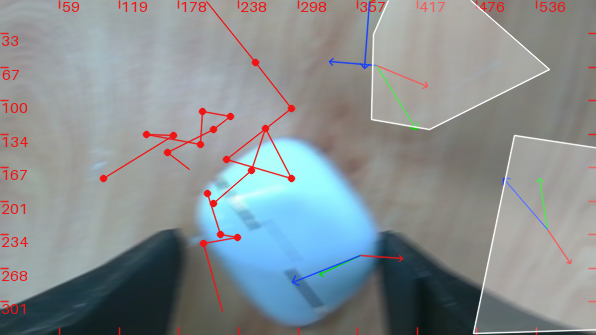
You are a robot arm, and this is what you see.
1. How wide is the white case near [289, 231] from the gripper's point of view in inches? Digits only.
1.7
